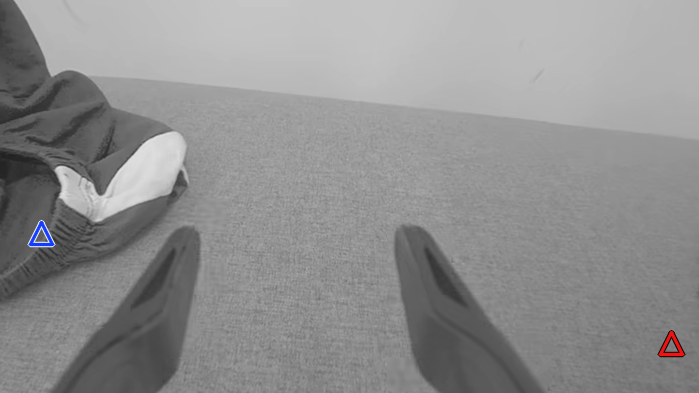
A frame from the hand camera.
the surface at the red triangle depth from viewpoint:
25 centimeters.
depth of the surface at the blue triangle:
22 centimeters.
